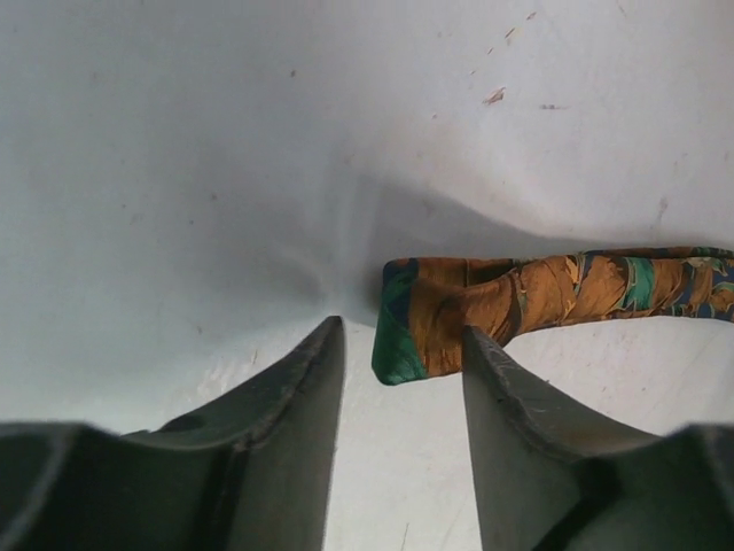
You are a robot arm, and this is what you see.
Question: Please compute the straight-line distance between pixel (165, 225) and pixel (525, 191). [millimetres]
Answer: roughly 133 millimetres

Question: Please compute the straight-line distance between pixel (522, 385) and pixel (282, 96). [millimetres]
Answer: roughly 92 millimetres

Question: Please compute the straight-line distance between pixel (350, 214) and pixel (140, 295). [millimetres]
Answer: roughly 61 millimetres

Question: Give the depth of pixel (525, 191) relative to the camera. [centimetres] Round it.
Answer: Depth: 19 centimetres.

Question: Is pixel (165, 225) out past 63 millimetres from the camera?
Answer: yes

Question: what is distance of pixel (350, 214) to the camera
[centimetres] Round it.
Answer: Roughly 15 centimetres from the viewpoint.

